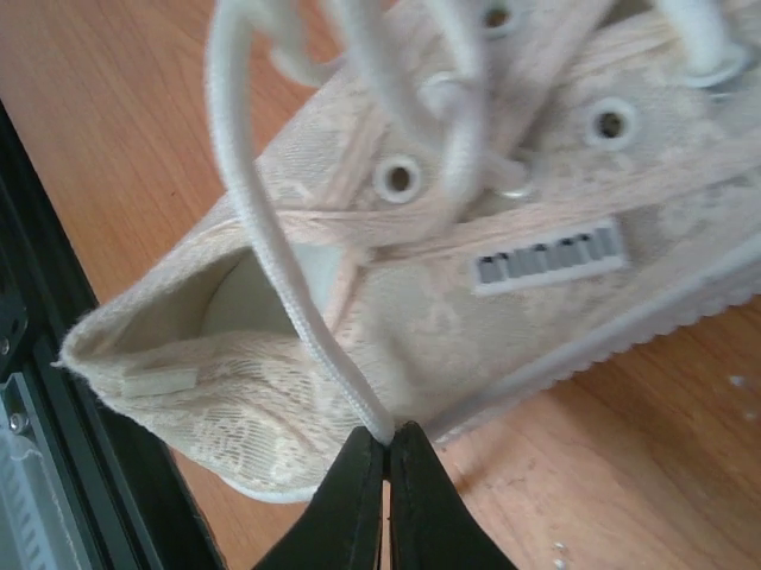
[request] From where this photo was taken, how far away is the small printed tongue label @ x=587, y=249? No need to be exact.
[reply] The small printed tongue label @ x=587, y=249 lies at roughly 8 centimetres from the camera.
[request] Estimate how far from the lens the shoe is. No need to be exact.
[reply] The shoe is at a depth of 8 centimetres.
